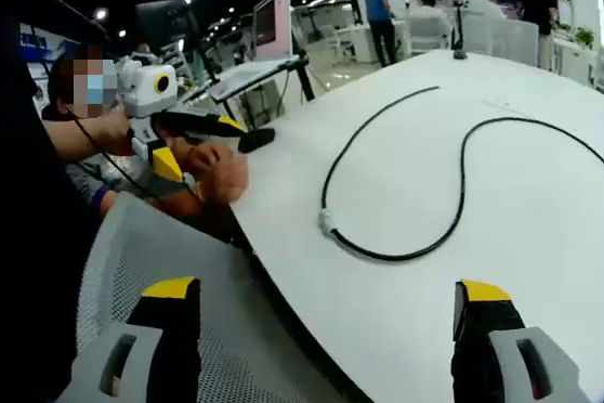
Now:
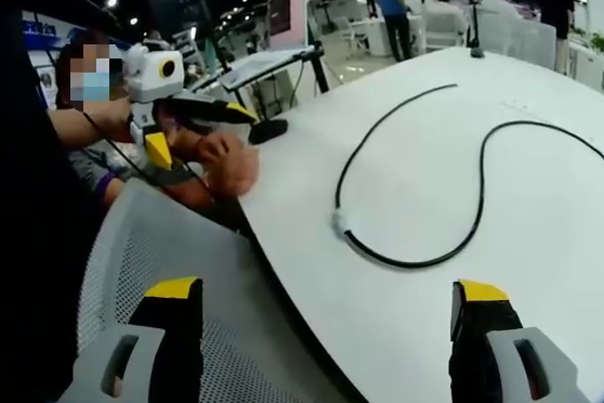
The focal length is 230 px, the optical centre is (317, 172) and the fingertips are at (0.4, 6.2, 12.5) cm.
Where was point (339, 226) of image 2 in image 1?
[326, 225]
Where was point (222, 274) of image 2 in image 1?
[216, 283]
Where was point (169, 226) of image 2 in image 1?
[161, 237]
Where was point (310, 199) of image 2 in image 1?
[297, 202]
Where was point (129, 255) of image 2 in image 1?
[123, 264]
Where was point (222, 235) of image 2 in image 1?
[214, 244]
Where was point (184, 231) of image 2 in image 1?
[176, 241]
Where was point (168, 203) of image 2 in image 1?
[159, 215]
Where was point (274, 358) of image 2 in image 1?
[269, 361]
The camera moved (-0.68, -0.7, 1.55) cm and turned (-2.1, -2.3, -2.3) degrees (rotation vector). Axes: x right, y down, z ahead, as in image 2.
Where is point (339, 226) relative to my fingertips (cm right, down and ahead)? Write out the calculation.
Same point in image 1: (326, 225)
Lens distortion: small
Without the rotation = (326, 225) rotated by (2.1, 2.3, 2.3) degrees = (333, 217)
Disparity in y = 217 − 226 = -9 px, too small to triangulate
Depth by eye ≈ 27.6 cm
Right of the camera = (x − centre x) × depth ÷ focal length = (339 − 317) × 27.6 ÷ 230 = 2.6 cm
Down from the camera = (y − centre y) × depth ÷ focal length = (226 − 172) × 27.6 ÷ 230 = 6.5 cm
Offset = (right, down, depth) − fingertips = (2.6, 6.5, 27.6) − (0.4, 6.2, 12.5) = (2.2, 0.3, 15.1) cm
Between the fingers? no
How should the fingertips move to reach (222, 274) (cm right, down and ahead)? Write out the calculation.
Same point in image 1: (216, 283)
Lens distortion: too large to triangulate
Depth by eye ≈ 24.0 cm
Right of the camera ≈ -11.5 cm
Down from the camera ≈ 12.3 cm
Offset = (right, down, depth) − fingertips = (-11.5, 12.3, 24.0) − (0.4, 6.2, 12.5) = (-11.9, 6.1, 11.5) cm
Between the fingers? no
